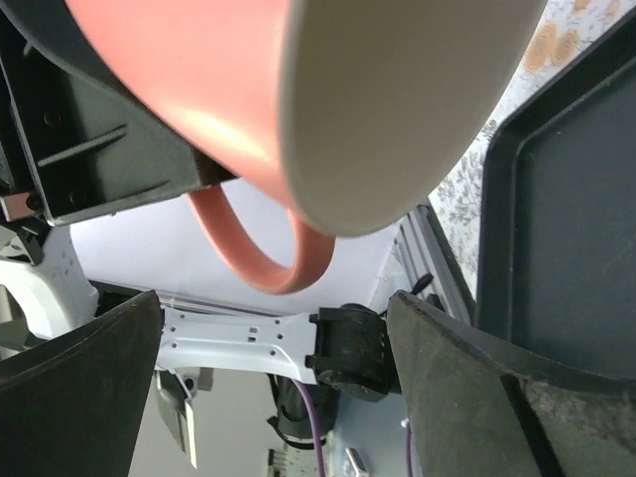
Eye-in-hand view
Measure the sideways offset of the mug located at (332,94) from the jaws. Tell me briefly.
0.008 meters right, roughly.

Would moving the gripper 0.17 meters in its pointing direction leave it still before the black tray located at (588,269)?
no

Right or left: which way to slide the gripper toward the black tray? Tell me briefly.
Right, no doubt.

What distance is the mug located at (332,94) from the camera at? Tell me briefly.
Estimated at 0.058 meters.

